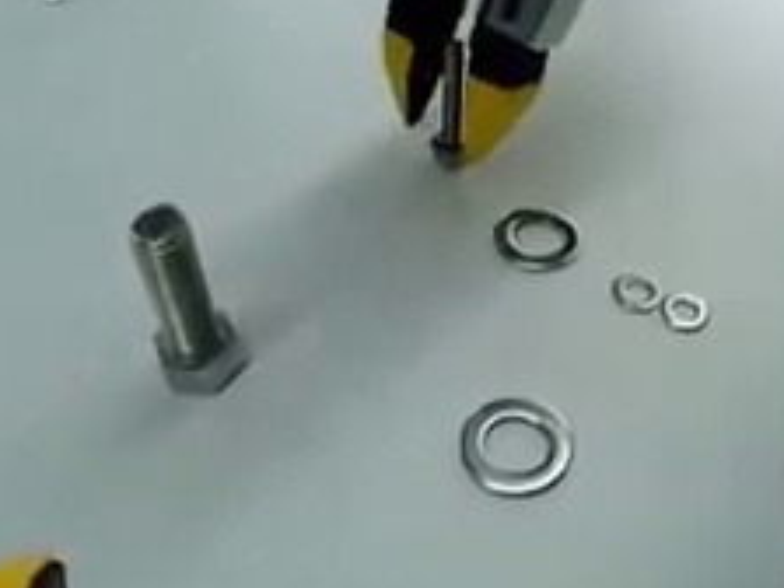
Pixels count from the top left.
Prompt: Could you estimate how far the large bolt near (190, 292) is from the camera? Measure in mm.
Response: It's about 225 mm away.

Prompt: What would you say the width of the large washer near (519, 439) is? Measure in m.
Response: roughly 0.04 m

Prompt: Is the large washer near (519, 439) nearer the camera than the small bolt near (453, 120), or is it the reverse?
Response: Closer: the large washer

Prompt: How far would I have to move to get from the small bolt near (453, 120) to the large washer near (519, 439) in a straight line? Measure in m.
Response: Close to 0.15 m.

